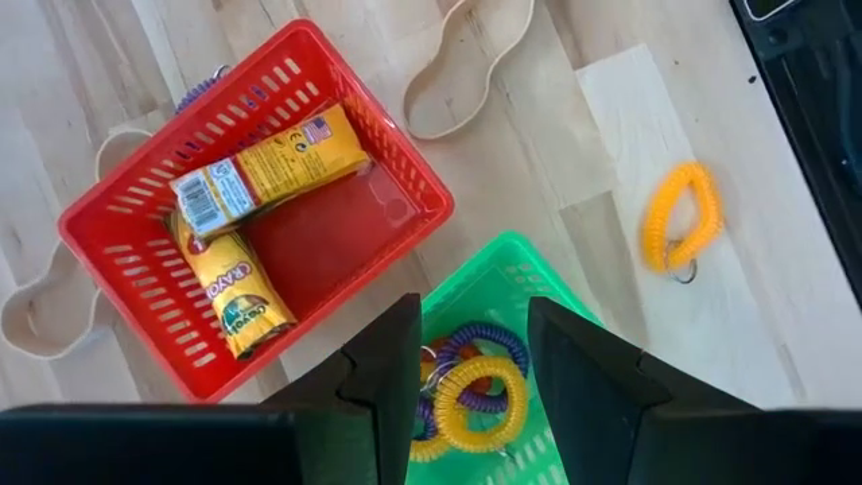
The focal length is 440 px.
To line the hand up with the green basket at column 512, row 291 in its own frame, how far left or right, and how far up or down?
Right: 0.033 metres, down: 0.052 metres.
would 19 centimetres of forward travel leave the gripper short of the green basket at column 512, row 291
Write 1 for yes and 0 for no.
0
